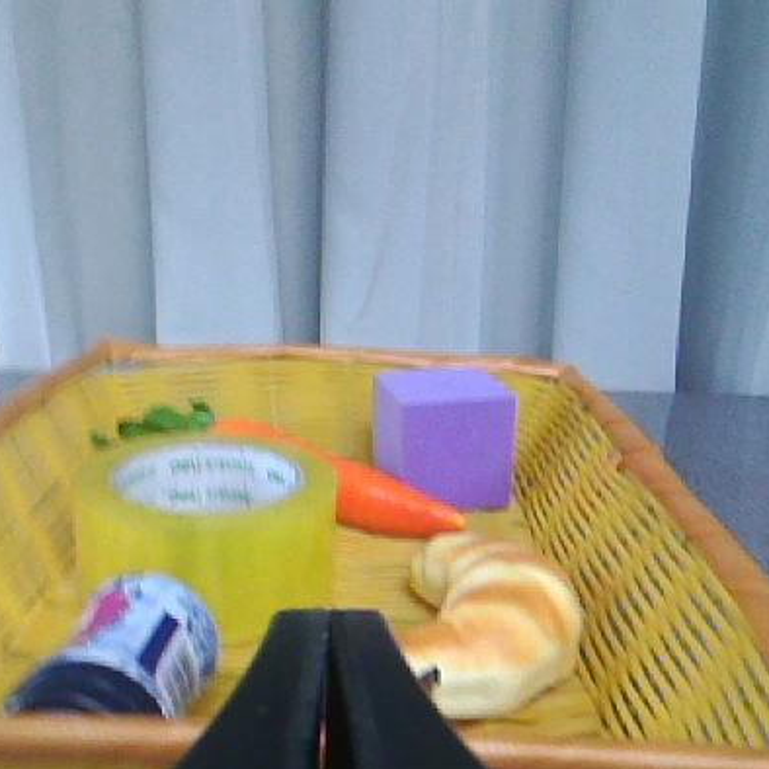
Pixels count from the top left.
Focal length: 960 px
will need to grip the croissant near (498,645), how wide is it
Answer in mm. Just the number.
50
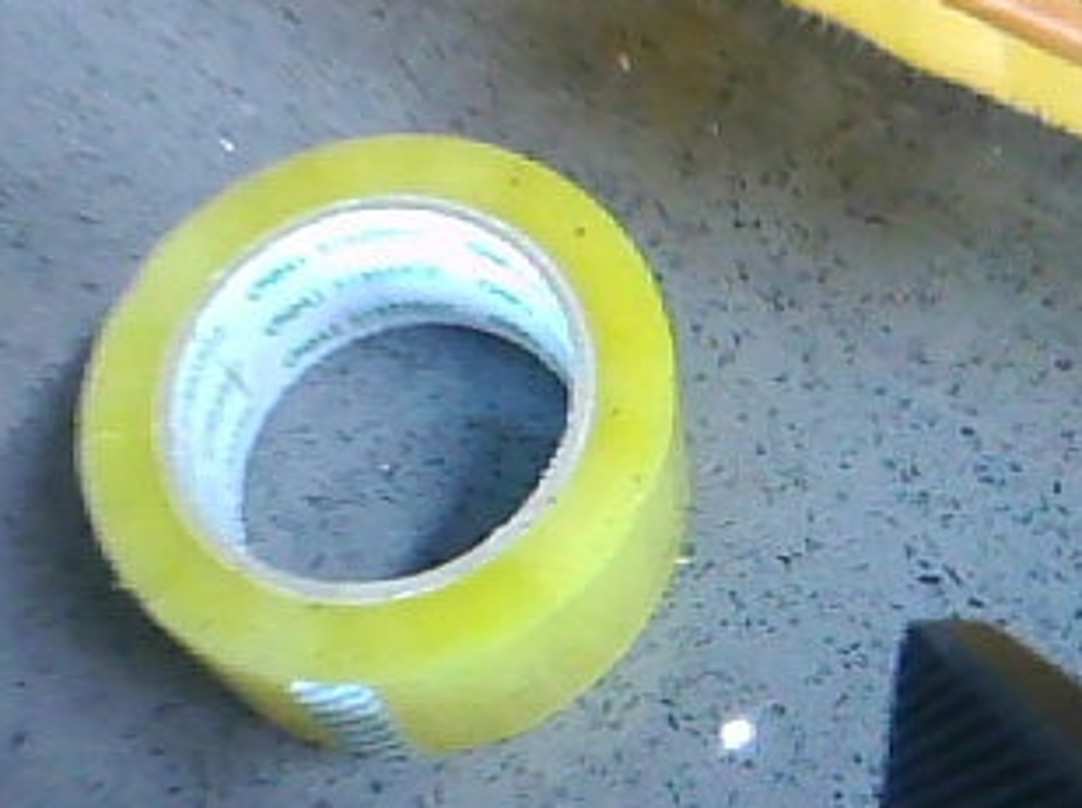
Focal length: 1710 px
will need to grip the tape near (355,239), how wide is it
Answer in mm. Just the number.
109
